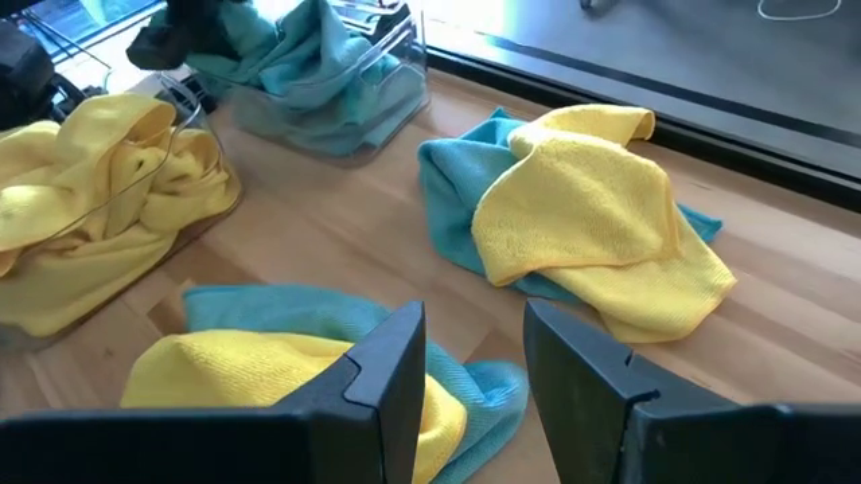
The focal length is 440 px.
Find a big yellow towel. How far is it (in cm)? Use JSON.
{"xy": [112, 179], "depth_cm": 36.0}
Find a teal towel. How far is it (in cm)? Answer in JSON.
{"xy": [303, 309], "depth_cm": 31.9}
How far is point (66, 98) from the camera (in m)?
0.590
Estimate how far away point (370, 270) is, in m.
0.367
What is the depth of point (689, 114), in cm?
166.2
